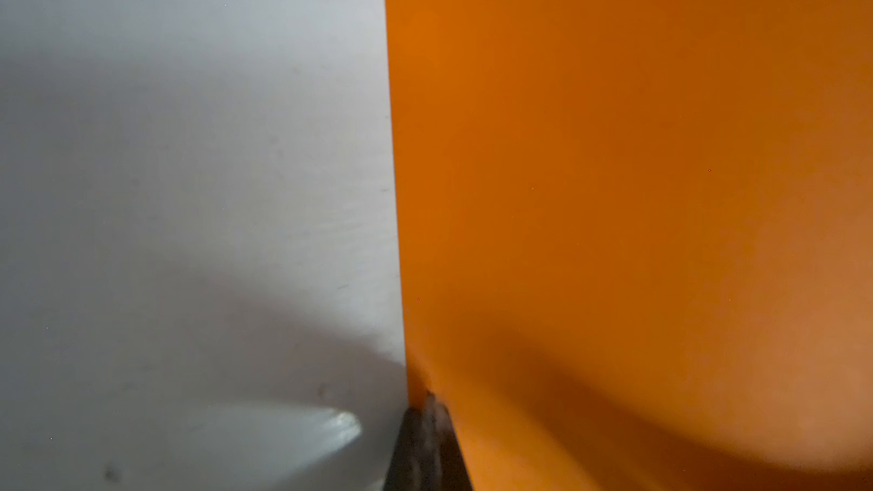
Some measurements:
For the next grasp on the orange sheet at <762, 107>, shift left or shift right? Pretty sure it's right.
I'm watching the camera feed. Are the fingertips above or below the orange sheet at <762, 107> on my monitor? In the image, the fingertips are below the orange sheet at <762, 107>.
